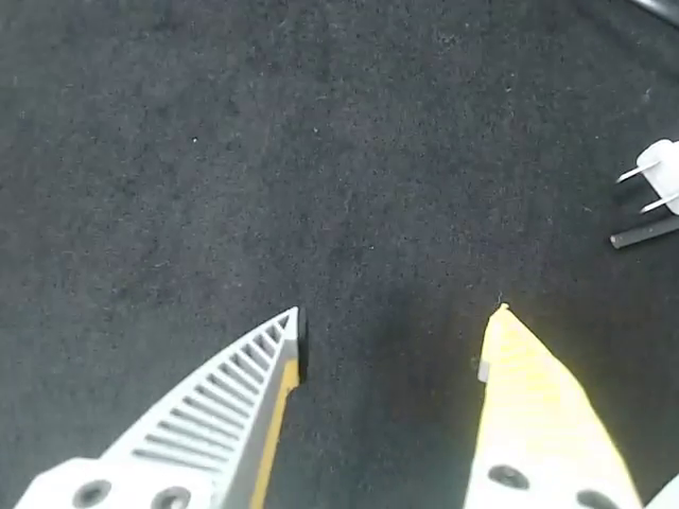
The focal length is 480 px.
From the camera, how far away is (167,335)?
16.6cm

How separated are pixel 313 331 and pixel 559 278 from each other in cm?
8.4

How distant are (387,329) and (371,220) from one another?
0.124 ft

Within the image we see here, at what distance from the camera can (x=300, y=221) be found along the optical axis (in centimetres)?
16.9

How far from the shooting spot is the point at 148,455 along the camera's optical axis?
0.264ft

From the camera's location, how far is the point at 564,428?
90mm

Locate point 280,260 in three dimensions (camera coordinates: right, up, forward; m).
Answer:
(-0.016, -0.004, 0.168)

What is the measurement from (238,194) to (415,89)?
74 millimetres

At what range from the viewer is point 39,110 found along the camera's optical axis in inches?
7.25

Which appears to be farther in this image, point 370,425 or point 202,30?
point 202,30

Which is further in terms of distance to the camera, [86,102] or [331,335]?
[86,102]

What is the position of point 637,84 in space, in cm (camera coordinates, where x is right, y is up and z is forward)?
(10.9, 5.8, 17.0)

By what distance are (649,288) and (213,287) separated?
0.145 m

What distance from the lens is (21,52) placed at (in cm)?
18.9

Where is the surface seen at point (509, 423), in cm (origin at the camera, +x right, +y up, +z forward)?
(3.5, -3.4, 9.3)

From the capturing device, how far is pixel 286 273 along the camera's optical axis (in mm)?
167

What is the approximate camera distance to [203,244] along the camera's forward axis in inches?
6.71

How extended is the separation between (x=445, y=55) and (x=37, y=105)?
15.4 centimetres

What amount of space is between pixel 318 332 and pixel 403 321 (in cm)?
2.9

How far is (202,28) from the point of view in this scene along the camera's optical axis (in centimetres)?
18.5

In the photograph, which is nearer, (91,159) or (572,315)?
(572,315)
